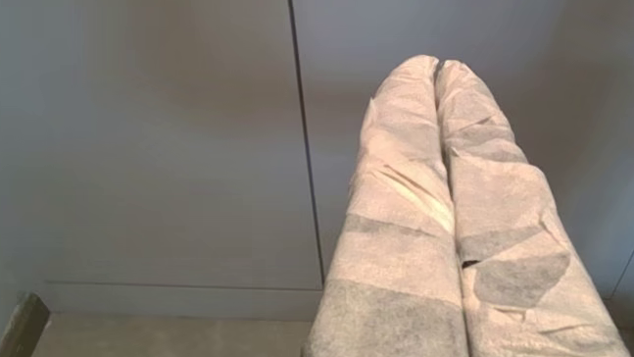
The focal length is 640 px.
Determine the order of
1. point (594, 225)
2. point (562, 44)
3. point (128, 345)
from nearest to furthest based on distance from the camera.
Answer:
point (562, 44)
point (594, 225)
point (128, 345)

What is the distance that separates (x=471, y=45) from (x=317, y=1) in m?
0.17

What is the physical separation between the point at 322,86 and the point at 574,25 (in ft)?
0.91

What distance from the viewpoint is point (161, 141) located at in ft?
2.65

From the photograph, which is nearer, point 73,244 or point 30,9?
point 30,9

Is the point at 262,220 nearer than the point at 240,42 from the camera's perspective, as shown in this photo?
No

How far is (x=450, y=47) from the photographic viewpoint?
2.149 ft

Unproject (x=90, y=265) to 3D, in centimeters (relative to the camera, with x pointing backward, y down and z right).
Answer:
(-104.9, 13.0, -34.9)

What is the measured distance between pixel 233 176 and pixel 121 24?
257 mm

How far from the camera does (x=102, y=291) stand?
3.650 feet

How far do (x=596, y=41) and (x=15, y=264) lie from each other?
899 mm

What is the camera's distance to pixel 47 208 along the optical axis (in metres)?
0.93

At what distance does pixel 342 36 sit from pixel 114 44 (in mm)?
239

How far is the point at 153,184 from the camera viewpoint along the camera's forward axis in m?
0.87

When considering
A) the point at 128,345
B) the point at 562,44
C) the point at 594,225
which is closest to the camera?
the point at 562,44

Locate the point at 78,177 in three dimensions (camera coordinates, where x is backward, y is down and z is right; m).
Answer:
(-0.869, -0.005, -0.308)

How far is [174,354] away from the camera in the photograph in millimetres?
1134

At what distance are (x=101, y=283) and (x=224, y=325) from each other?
21.6cm

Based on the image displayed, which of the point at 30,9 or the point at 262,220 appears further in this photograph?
the point at 262,220

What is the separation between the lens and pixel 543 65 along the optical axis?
666mm

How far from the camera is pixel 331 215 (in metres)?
0.89

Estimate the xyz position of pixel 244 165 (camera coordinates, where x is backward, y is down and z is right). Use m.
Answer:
(-0.833, -0.019, -0.093)

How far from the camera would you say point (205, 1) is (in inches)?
25.00
